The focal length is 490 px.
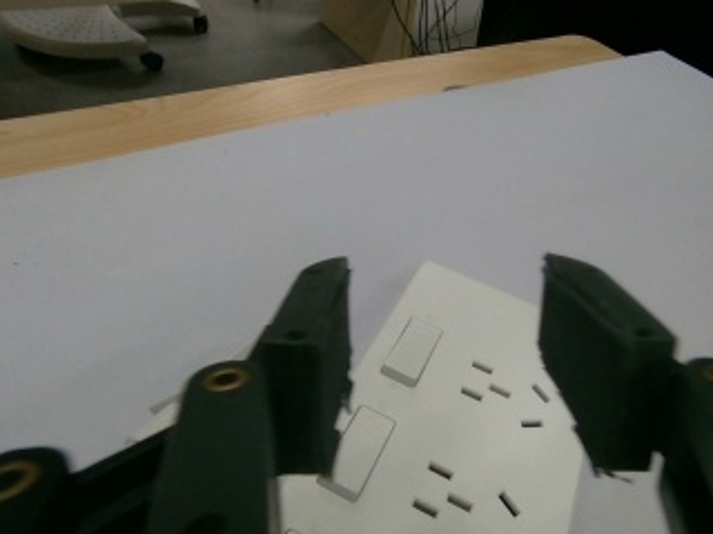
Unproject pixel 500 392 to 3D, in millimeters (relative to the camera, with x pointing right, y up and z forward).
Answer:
(53, -46, 173)

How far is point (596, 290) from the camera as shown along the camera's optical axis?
83 millimetres

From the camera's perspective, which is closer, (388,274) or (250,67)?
(388,274)

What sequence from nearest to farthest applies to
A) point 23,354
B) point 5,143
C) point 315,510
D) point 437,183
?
point 315,510
point 23,354
point 437,183
point 5,143

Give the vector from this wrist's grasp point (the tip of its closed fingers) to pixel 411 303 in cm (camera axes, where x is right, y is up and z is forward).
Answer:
(0.4, -0.8, 8.6)

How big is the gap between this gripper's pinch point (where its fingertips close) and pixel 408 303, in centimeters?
8.7

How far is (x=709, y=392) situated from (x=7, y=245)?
0.275 meters

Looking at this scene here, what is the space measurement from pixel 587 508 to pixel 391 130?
0.831 feet

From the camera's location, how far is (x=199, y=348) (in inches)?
8.17

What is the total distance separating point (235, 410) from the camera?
0.065 m

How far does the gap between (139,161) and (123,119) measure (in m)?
0.084

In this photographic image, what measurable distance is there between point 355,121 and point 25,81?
1559mm

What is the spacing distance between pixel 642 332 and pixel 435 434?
103mm

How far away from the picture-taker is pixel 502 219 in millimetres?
278

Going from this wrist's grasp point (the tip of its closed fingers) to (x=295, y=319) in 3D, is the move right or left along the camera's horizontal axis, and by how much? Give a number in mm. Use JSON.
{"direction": "left", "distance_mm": 29}

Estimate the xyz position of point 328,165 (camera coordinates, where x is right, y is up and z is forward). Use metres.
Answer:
(-0.017, 0.062, 0.300)

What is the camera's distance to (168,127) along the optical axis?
34.7cm

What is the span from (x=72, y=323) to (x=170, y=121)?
19.0 centimetres

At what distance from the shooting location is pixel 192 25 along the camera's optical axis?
6.002 feet

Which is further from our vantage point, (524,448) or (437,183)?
(437,183)

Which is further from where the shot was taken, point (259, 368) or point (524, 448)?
point (524, 448)

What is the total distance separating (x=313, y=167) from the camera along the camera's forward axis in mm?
297

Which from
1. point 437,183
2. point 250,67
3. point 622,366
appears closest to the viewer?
point 622,366

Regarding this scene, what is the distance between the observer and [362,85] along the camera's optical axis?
0.411m

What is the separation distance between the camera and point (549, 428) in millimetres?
165

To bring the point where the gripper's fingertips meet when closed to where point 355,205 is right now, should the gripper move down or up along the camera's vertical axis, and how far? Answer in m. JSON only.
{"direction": "up", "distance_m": 0.042}

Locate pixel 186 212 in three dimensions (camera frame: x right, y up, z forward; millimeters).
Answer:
(-89, 29, 262)
